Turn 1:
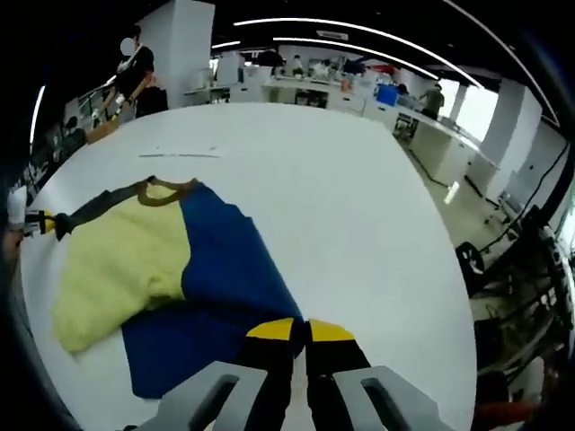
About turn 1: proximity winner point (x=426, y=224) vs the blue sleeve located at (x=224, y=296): The blue sleeve located at (x=224, y=296)
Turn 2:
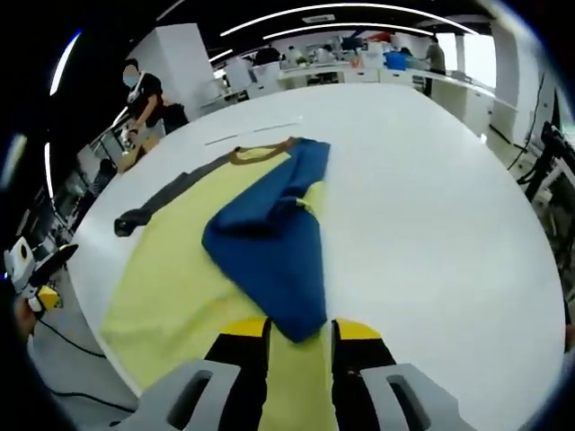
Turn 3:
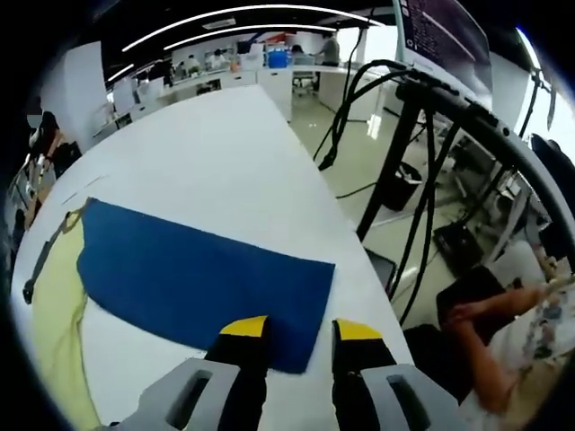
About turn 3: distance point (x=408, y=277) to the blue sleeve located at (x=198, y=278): 109 centimetres
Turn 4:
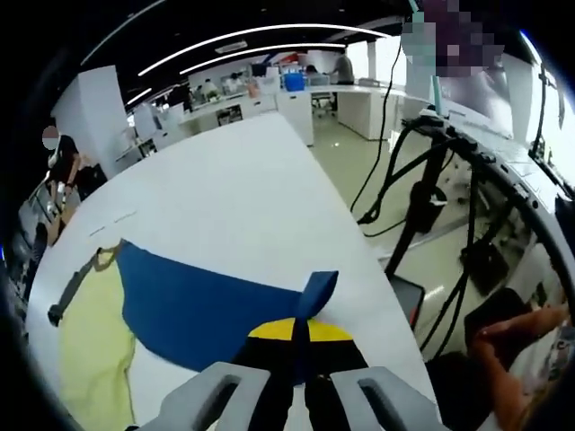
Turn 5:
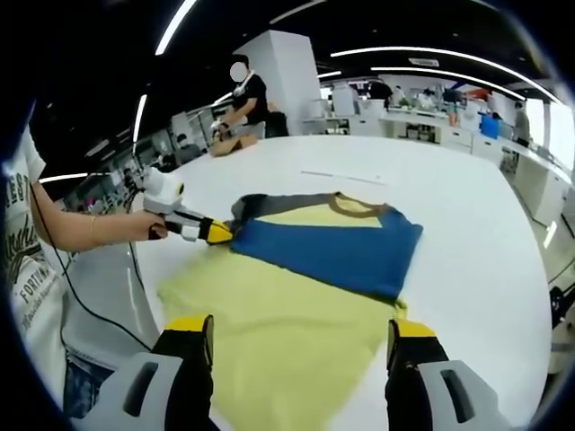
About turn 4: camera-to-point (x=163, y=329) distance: 15 centimetres
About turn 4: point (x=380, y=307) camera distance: 16 centimetres
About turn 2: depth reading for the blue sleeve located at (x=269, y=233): 19 centimetres
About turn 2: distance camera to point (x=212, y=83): 177 centimetres
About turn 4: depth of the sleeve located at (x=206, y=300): 19 centimetres
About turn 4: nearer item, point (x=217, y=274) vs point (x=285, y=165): Point (x=217, y=274)
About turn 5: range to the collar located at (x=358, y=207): 38 centimetres
